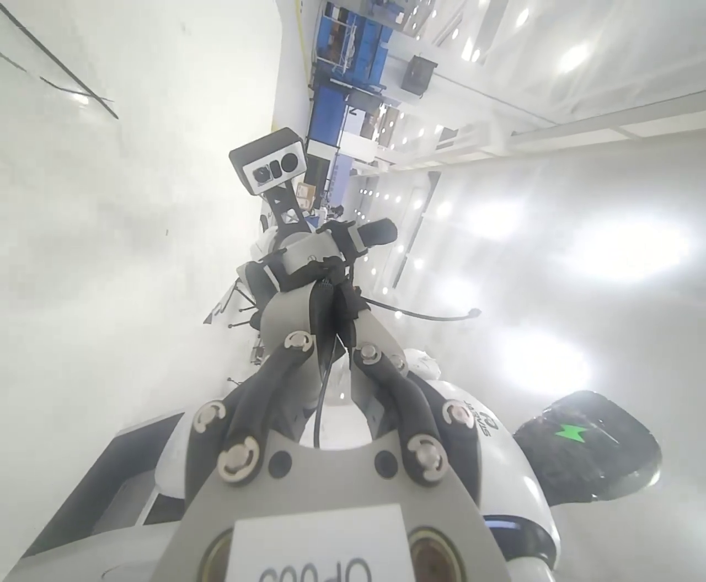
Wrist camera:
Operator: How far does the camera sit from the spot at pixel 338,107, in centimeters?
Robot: The depth is 503.9 centimeters.
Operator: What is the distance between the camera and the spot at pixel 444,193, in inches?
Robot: Maybe 214.4 inches.
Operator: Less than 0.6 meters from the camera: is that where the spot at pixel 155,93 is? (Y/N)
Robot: Y
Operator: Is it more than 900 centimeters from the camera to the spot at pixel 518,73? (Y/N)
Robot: N
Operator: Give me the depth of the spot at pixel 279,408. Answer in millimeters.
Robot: 76 millimeters from the camera.
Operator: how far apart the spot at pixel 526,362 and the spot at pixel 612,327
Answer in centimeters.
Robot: Best guess: 106.3 centimeters.
